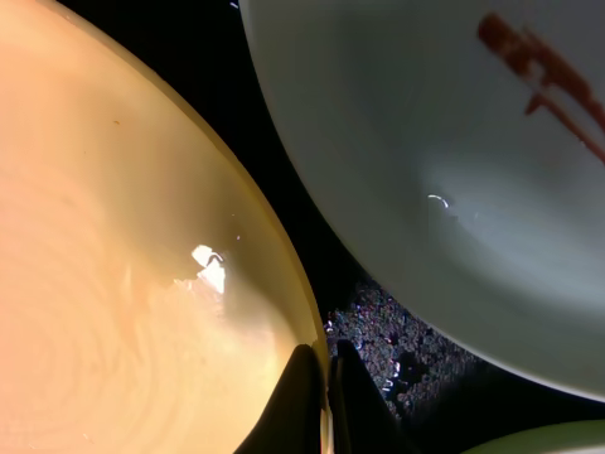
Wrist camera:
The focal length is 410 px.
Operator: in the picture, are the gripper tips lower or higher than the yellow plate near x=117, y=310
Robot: lower
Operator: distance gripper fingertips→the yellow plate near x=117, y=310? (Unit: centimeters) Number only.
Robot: 5.1
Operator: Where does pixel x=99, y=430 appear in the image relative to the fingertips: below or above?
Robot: below
